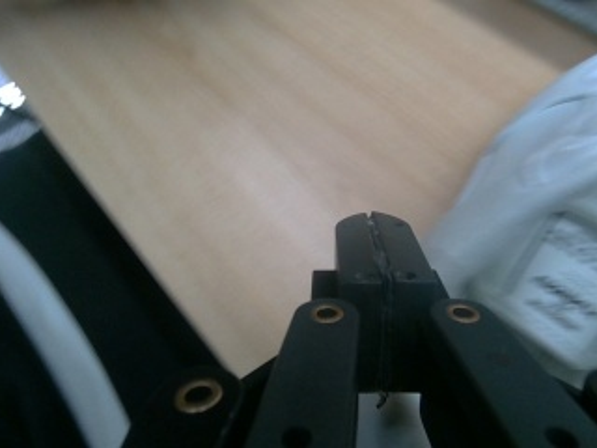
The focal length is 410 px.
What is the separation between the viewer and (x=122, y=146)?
0.793ft

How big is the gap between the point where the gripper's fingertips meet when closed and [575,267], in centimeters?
8.9

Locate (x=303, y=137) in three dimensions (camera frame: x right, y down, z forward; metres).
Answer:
(0.003, -0.050, 0.236)

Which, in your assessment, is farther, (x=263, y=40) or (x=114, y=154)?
(x=263, y=40)

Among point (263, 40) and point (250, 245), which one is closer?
point (250, 245)

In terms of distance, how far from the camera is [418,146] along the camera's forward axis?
22.7 centimetres

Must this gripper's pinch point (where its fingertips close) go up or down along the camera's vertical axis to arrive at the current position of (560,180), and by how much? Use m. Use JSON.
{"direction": "up", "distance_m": 0.023}

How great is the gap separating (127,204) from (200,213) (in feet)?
0.132

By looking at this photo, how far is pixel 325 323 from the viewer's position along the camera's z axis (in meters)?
0.071

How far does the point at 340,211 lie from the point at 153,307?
0.120 meters

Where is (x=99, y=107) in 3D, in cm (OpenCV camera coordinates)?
(-12.0, -7.1, 25.7)

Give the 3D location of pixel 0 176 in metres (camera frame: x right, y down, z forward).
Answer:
(-0.218, -0.035, 0.318)

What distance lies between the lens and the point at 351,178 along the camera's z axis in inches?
8.69

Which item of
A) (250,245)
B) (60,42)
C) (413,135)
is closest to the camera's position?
(250,245)

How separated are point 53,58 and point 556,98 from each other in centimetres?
30.1

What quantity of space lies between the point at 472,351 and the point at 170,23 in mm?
302

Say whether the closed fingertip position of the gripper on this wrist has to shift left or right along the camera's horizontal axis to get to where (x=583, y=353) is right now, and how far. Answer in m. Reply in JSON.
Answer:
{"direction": "right", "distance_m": 0.078}

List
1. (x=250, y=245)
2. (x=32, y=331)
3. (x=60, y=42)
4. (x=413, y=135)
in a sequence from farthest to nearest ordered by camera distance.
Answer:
1. (x=60, y=42)
2. (x=32, y=331)
3. (x=413, y=135)
4. (x=250, y=245)

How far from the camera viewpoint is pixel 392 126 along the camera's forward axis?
235 millimetres

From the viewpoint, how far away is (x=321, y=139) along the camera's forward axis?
235 mm

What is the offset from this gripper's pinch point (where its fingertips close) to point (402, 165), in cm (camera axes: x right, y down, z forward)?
(3.9, -3.9, 11.1)

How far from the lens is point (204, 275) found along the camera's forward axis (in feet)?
0.662

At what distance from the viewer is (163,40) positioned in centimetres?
28.1

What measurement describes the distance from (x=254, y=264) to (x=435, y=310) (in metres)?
0.138

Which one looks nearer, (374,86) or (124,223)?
(124,223)

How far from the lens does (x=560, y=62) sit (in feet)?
0.820

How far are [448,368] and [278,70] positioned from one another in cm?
23.7
